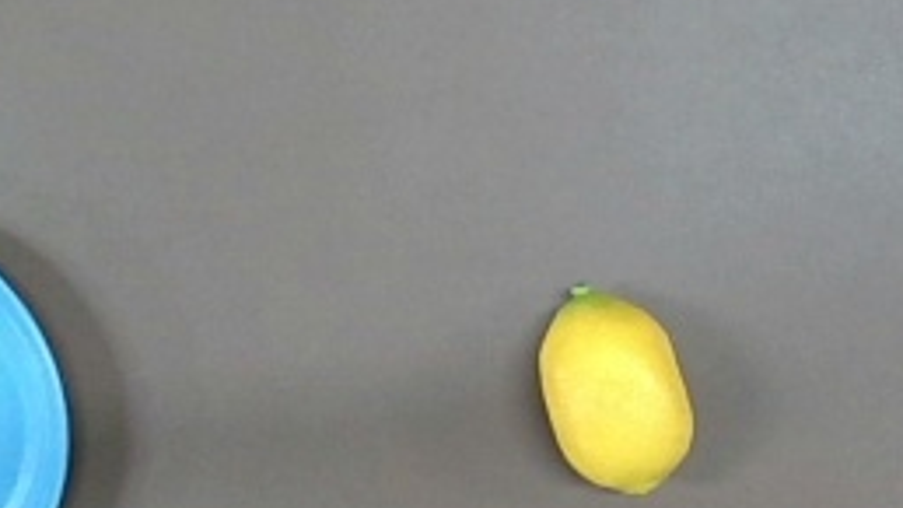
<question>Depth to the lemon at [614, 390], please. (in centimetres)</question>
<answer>56.1 cm</answer>
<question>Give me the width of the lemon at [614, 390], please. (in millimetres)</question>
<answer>58 mm</answer>
